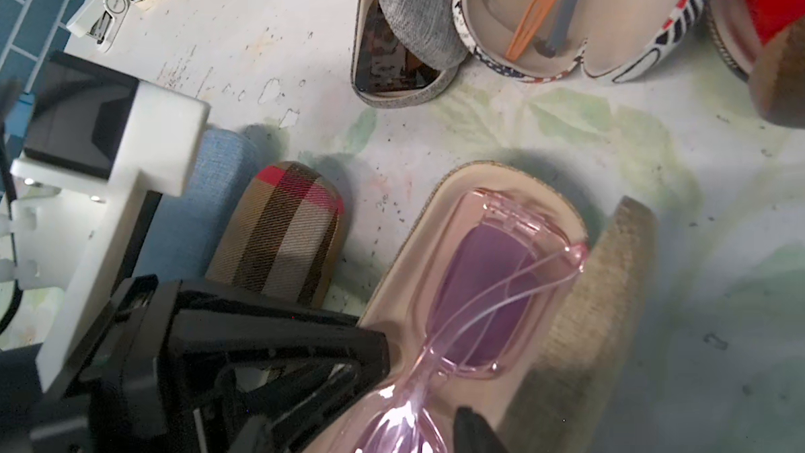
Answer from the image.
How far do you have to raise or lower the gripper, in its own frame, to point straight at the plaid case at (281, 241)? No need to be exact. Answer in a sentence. The up/down offset of the plaid case at (281, 241) from the tool axis, in gripper coordinates, is 4 cm down.
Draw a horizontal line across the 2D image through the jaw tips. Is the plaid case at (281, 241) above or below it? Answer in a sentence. The plaid case at (281, 241) appears above the jaw tips in the 2D image.
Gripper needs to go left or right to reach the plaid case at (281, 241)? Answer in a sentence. To line up with the plaid case at (281, 241), the gripper must shift left.
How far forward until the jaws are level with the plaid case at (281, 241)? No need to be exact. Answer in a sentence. Along where the gripper points, the separation between its tips and the plaid case at (281, 241) is 12 cm.
